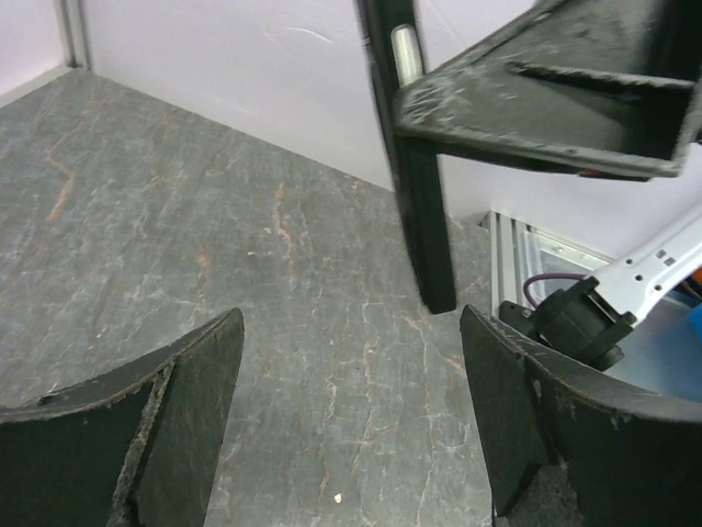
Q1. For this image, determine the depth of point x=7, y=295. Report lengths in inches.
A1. 15.8 in

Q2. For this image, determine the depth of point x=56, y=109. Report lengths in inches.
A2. 23.1 in

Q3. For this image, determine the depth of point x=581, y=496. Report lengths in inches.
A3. 2.8 in

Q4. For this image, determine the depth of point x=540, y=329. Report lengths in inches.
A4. 18.0 in

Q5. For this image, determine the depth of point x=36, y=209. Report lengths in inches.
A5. 18.6 in

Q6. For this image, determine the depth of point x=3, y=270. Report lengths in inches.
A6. 16.4 in

